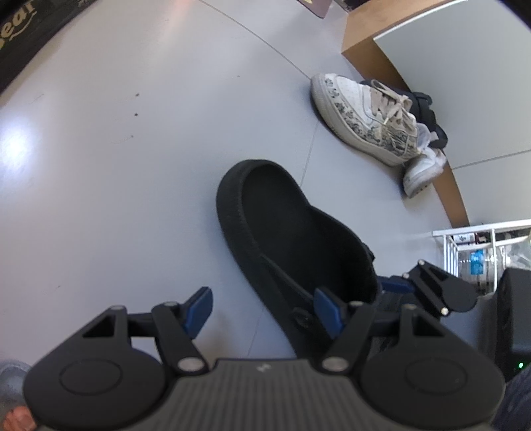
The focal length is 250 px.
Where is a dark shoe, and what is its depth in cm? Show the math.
Location: (288, 247)
Edge pixels: (248, 280), (338, 221)
Size in pixels = √((338 − 248)² + (280 − 221)²) = 108 px
Real size ≈ 10.7 cm
Depth = focal length × real size / size in pixels = 250 × 10.7 / 108 = 24.8 cm
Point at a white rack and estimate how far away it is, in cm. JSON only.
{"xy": [450, 249], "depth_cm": 67.9}
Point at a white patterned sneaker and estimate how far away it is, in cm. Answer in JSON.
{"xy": [371, 118], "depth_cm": 34.0}
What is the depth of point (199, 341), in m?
0.202
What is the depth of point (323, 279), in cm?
24.8
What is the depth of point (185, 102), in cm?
22.0
